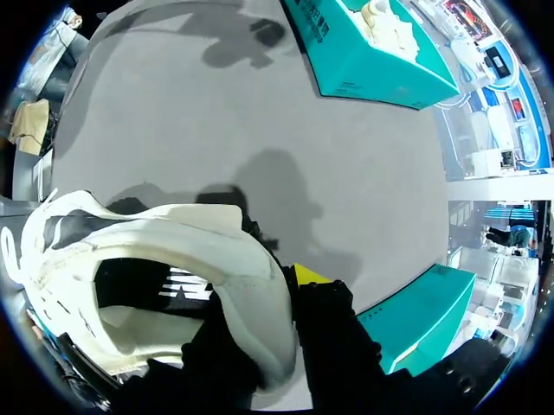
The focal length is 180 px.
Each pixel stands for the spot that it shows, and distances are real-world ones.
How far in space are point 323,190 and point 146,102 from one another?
32.5 centimetres

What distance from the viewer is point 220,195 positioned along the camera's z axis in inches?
9.42

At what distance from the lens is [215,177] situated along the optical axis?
0.780 ft

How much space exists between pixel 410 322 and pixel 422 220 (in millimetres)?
222

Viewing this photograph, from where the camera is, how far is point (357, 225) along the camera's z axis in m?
0.280

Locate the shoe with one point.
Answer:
[174,269]

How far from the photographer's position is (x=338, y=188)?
0.273 meters

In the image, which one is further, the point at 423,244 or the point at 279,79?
the point at 423,244

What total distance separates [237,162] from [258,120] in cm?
6.9

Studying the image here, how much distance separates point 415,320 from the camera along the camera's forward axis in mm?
200

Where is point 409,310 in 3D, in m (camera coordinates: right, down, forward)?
(0.239, 0.208, 0.232)

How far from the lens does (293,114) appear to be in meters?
0.260

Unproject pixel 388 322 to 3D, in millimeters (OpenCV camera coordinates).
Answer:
(191, 219, 231)

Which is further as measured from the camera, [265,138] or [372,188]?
[372,188]

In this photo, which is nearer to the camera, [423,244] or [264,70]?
[264,70]

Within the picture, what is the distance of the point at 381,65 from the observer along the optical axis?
6.60 inches

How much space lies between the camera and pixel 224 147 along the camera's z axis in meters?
0.240

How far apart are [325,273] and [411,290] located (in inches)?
8.98
